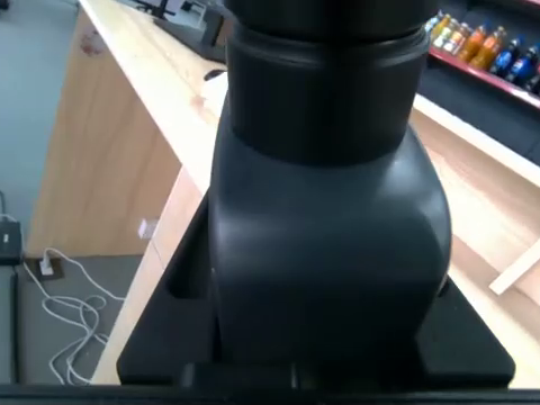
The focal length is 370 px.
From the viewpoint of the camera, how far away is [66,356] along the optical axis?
3.934 ft

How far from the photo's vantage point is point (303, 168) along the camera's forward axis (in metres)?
0.06

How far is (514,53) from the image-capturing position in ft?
6.45

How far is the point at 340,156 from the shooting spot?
0.203 feet

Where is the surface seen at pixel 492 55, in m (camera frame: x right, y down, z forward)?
(1.220, -0.807, 2.021)

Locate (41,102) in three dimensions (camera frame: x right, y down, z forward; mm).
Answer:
(-1469, -640, 2349)

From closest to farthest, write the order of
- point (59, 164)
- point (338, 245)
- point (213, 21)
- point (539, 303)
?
point (338, 245)
point (539, 303)
point (213, 21)
point (59, 164)

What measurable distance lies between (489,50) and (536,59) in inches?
8.79

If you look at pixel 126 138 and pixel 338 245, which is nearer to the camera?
pixel 338 245

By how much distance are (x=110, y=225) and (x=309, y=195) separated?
5.149ft

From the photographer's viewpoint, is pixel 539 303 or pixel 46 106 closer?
pixel 539 303

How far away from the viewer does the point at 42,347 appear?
3.913 feet

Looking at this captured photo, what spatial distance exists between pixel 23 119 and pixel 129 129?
1.31 metres

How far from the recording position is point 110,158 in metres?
1.29

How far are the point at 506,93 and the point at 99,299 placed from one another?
2267 millimetres

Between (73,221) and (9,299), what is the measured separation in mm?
335

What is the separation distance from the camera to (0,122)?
2021 millimetres

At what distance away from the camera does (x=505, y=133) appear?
2.04 meters

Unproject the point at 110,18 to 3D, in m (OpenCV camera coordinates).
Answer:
(-0.373, -0.432, 0.859)

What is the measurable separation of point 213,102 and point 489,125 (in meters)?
2.02

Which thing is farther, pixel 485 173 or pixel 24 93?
pixel 24 93

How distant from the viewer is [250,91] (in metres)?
0.06

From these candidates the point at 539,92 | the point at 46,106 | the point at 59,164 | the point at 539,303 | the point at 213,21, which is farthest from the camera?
the point at 46,106
